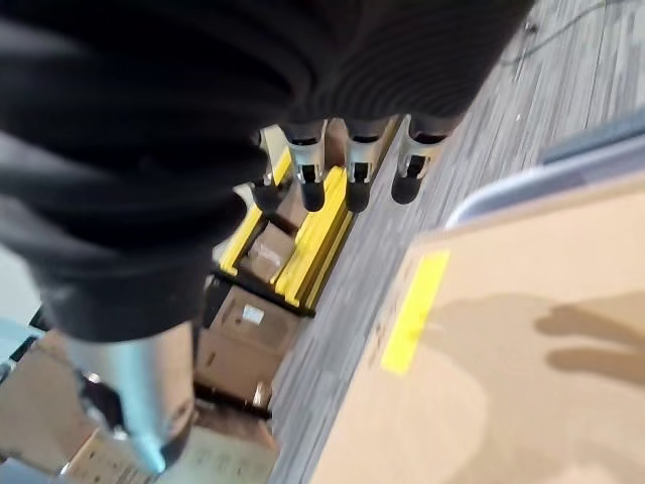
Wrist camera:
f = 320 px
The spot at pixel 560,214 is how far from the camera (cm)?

20.3

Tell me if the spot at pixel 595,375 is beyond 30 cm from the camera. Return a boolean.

false

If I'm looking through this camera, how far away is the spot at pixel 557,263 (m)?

0.188

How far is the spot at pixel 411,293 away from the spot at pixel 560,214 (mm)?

124

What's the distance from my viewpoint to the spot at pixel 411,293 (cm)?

28.7

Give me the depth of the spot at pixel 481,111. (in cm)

111.3

